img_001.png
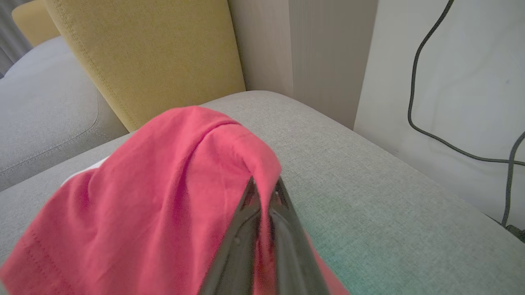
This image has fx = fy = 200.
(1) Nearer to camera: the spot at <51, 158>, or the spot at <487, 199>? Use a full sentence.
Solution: The spot at <51, 158> and the spot at <487, 199> differ in depth, and the closer of them is the spot at <487, 199>.
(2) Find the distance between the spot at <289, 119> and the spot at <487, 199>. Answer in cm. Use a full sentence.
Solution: The distance of the spot at <289, 119> from the spot at <487, 199> is about 36.7 cm.
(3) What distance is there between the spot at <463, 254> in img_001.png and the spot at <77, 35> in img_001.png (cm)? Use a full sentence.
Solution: The spot at <77, 35> in img_001.png lies at a distance from the spot at <463, 254> in img_001.png of about 54.8 cm.
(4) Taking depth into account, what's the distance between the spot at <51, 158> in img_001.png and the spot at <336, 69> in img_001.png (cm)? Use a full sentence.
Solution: The 3D distance between the spot at <51, 158> in img_001.png and the spot at <336, 69> in img_001.png comes to 63.7 cm.
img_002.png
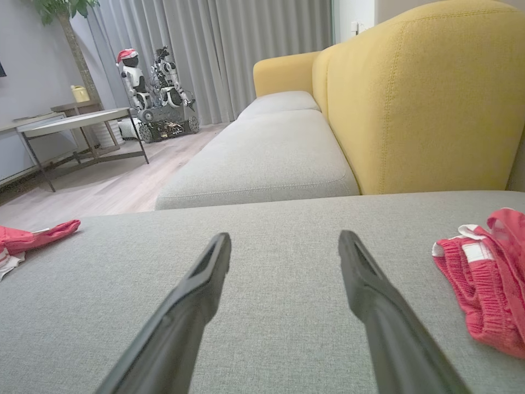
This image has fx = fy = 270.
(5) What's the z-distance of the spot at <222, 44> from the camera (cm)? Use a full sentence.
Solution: The spot at <222, 44> is at a depth of 359.9 cm.
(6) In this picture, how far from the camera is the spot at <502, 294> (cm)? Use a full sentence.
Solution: The picture puts the spot at <502, 294> at a depth of 20.1 cm.
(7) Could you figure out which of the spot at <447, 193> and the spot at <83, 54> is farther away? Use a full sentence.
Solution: Measured from the camera, the farther of the spot at <447, 193> and the spot at <83, 54> is the spot at <83, 54>.
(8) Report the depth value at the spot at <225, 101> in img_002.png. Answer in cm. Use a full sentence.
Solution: The spot at <225, 101> in img_002.png appears at a camera distance of 388.2 cm.
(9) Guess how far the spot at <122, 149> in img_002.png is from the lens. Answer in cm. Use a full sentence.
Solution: From the look of it, the spot at <122, 149> in img_002.png is 328.1 cm from the camera.
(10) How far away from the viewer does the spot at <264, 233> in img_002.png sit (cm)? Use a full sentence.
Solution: The distance between the camera and the spot at <264, 233> in img_002.png comes out to 40.1 cm.
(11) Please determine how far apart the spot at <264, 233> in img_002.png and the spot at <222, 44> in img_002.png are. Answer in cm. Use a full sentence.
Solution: The spot at <264, 233> in img_002.png and the spot at <222, 44> in img_002.png are 379.9 cm apart.
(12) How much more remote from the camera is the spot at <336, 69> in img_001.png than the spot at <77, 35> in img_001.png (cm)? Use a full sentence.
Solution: Measured from the camera, the spot at <336, 69> in img_001.png sits behind the spot at <77, 35> in img_001.png by 12.5 cm.
